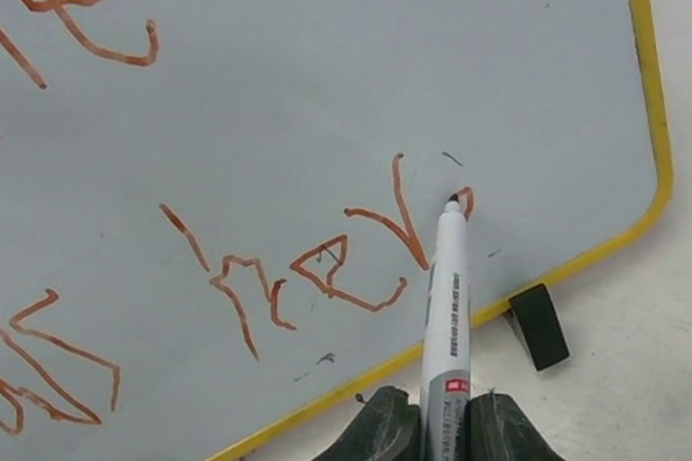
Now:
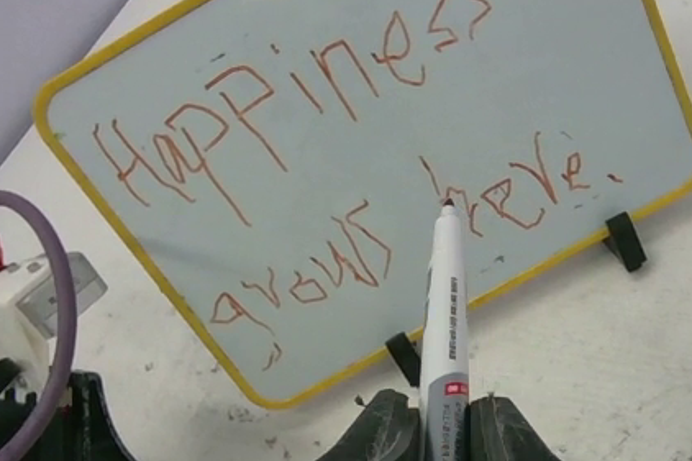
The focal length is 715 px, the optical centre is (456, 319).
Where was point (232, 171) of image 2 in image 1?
out of view
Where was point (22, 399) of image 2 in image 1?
out of view
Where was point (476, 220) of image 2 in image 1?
[282, 306]
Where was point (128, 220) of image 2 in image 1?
out of view
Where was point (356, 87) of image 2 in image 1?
out of view
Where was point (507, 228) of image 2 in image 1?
[340, 313]
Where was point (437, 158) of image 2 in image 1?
[197, 208]
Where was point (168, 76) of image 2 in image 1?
out of view
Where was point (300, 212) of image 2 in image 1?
out of view
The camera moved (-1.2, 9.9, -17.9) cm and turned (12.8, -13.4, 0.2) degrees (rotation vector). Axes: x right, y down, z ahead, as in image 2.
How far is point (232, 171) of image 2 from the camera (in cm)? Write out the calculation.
Match in image 1: out of view, so can't triangulate
Depth by eye ≈ 36.4 cm
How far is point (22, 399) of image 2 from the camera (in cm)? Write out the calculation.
Match in image 1: out of view, so can't triangulate
Depth by eye ≈ 34.0 cm
